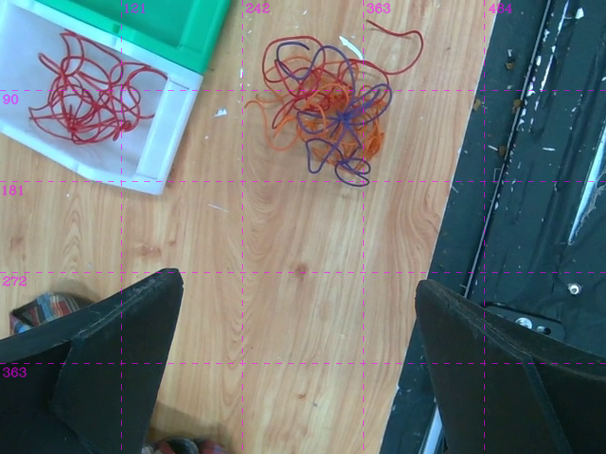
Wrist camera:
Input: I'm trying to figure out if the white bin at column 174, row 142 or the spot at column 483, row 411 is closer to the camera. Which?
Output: the spot at column 483, row 411
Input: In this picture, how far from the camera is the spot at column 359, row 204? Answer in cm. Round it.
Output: 38 centimeters
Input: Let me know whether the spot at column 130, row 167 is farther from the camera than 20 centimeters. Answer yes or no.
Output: yes
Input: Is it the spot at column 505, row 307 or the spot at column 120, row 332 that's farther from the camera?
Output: the spot at column 505, row 307
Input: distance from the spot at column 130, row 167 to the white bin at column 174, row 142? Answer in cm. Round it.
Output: 6 centimeters
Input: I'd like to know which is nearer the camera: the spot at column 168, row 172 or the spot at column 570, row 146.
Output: the spot at column 570, row 146
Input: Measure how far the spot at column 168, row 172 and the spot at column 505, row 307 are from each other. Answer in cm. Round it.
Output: 33 centimeters
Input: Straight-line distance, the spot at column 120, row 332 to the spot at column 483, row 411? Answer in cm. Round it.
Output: 9 centimeters
